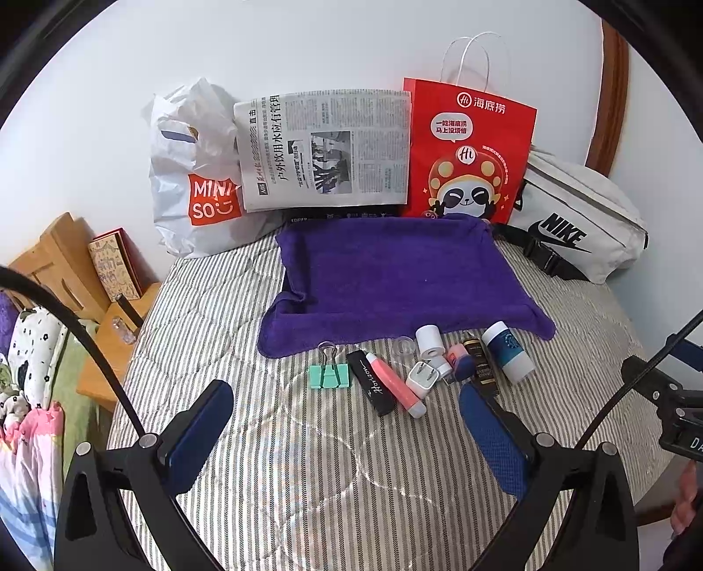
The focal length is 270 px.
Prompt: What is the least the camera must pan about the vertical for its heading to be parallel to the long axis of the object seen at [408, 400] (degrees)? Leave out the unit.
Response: 38

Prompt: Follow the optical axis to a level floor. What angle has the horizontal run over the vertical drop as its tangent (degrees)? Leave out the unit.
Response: 46

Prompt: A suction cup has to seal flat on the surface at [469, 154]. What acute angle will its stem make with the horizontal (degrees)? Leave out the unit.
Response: 11

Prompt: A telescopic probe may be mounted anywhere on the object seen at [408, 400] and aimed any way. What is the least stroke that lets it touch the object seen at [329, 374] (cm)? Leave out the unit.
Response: 2.3

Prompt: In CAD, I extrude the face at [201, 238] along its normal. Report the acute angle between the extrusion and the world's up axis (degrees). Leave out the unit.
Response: 76

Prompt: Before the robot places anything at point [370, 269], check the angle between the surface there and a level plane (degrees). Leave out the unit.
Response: 3

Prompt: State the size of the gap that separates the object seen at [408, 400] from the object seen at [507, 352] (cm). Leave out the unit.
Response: 10.5

